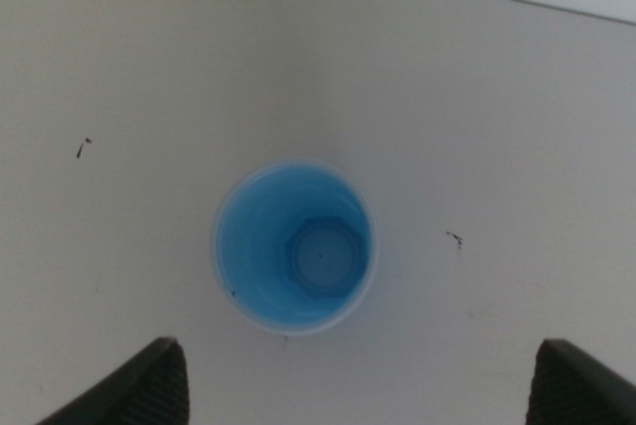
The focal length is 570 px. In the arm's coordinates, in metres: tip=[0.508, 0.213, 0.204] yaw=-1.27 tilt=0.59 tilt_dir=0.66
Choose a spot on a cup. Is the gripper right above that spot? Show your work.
Cup: at (292, 247)
Where the gripper would land: (424, 353)
Error right in the image ≈ -0.069 m
Error up in the image ≈ 0.056 m
Image right, in the arm's axes = (cos(yaw), sin(yaw)) = (cos(-1.27), sin(-1.27)) = (0.296, -0.955)
Image up, in the arm's axes = (-sin(yaw), cos(yaw)) = (0.955, 0.296)
Move = error right * image right + error up * image up = -0.069 * (0.296, -0.955) + 0.056 * (0.955, 0.296) = (0.033, 0.082) m
Target = tip + move = (0.508, 0.213) + (0.033, 0.082) = (0.541, 0.295) m
Distance to move = sqrt(0.033^2 + 0.082^2) = 0.088 m
Lined up (within 0.02 m)? 0.088 >= 0.02, so no
